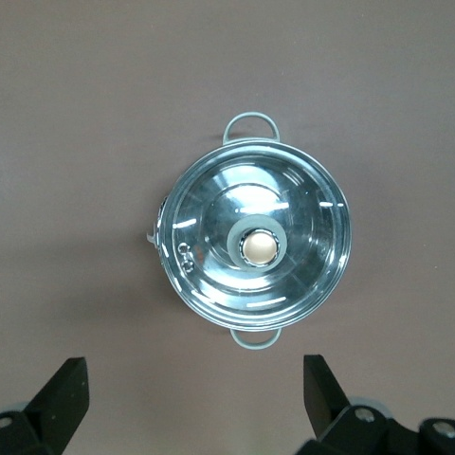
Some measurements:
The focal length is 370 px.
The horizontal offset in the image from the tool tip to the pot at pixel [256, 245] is 2.1 inches to the right.
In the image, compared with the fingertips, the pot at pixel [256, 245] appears higher.
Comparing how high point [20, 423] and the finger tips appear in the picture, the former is lower.
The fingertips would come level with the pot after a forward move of 9.7 inches.
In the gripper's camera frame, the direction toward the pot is up.
